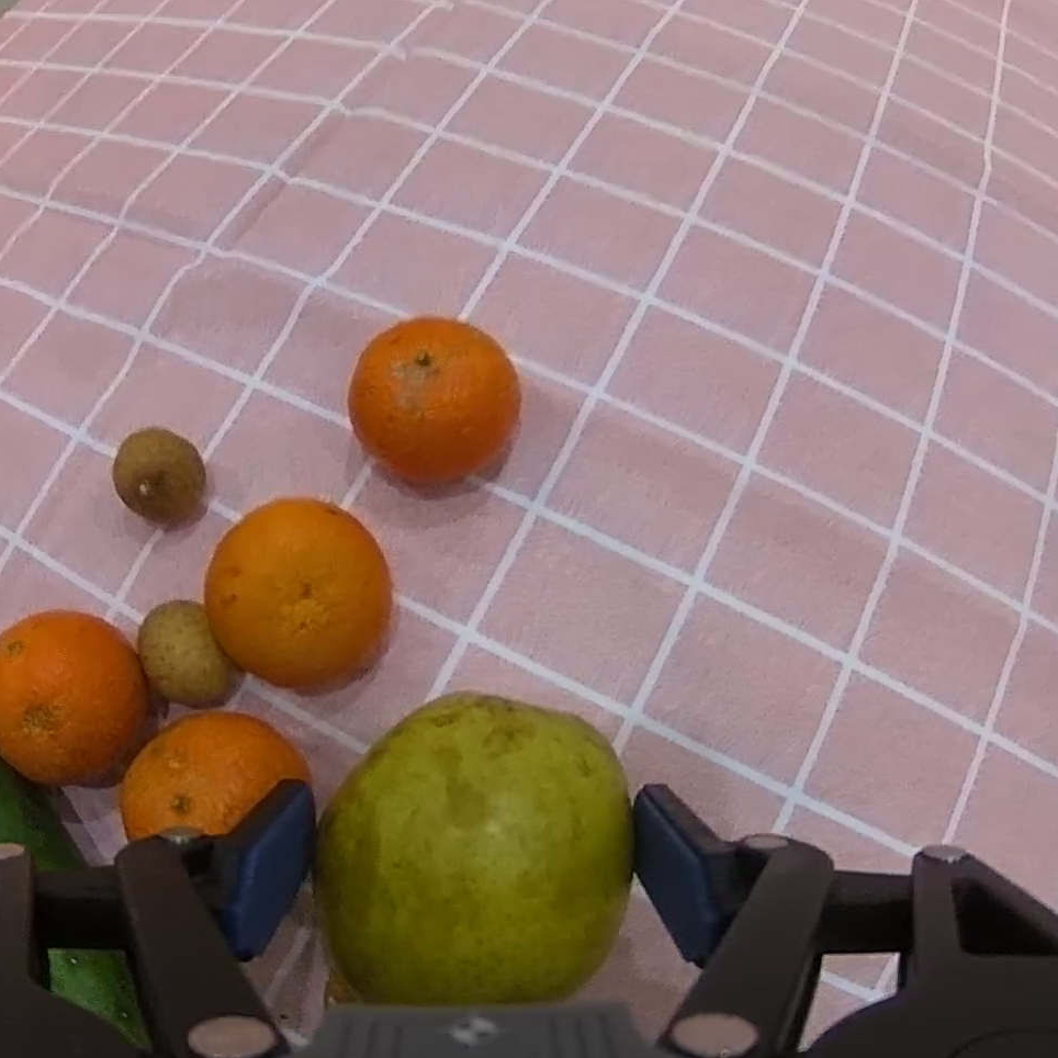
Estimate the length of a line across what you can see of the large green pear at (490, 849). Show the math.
True size ≈ 5.3 cm
Opposite edges: (316, 849), (632, 849)
Apparent size = 632 - 316 = 316 px
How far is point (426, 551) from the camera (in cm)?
21.7
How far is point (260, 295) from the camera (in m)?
0.242
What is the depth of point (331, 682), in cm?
19.5
